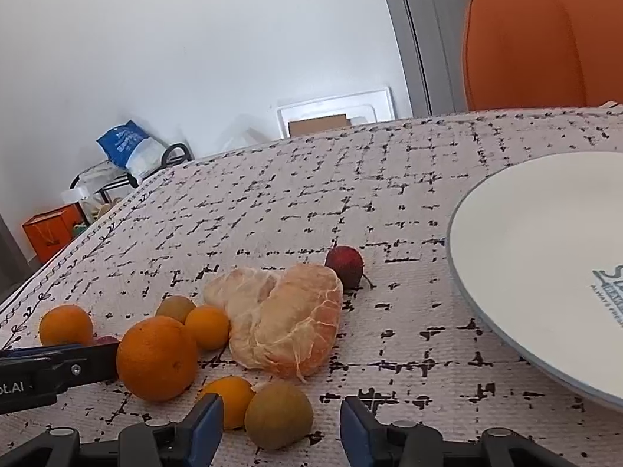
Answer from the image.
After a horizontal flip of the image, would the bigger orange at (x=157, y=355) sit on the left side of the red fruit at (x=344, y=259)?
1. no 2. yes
1
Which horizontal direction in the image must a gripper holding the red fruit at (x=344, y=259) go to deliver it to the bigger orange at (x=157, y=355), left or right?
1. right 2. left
2
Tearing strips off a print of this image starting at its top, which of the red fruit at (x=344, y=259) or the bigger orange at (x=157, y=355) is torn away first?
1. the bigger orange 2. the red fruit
2
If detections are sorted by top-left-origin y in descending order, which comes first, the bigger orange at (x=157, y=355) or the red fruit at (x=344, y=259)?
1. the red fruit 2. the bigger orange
2
